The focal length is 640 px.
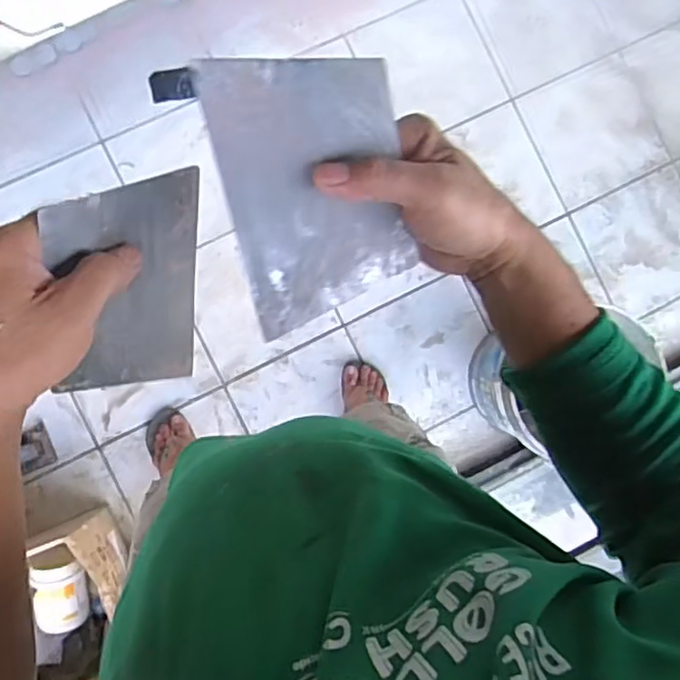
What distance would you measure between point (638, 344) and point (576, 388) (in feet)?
2.990

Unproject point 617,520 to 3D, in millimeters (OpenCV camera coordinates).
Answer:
(171, 111, 394)

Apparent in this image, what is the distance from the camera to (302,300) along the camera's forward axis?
35.4cm

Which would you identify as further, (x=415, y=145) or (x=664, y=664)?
(x=415, y=145)

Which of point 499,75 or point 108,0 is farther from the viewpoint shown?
point 499,75

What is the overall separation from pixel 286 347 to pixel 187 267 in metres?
1.034

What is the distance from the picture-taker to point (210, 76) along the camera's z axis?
1.004ft

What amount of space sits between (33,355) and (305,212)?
0.517ft

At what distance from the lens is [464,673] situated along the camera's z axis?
9.64 inches

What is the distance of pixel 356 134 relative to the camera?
33.7 centimetres

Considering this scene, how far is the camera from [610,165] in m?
1.541

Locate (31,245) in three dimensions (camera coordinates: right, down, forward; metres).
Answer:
(-0.158, -0.049, 0.328)

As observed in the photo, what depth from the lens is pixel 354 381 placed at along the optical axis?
4.721ft

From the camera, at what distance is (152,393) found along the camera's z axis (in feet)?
4.610

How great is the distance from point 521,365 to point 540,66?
139.2 centimetres

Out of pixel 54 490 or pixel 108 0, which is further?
pixel 54 490

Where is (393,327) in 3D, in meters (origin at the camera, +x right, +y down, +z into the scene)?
(0.124, -0.028, 1.474)

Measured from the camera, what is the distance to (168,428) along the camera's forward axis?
1398mm

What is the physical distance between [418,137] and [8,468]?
11.33 inches

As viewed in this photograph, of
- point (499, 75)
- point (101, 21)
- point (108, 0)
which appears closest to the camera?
point (108, 0)

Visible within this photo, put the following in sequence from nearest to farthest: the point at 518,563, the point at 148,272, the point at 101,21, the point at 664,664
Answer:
1. the point at 664,664
2. the point at 518,563
3. the point at 148,272
4. the point at 101,21

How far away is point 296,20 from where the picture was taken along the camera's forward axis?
4.981ft

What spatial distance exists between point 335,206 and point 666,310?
1400 mm
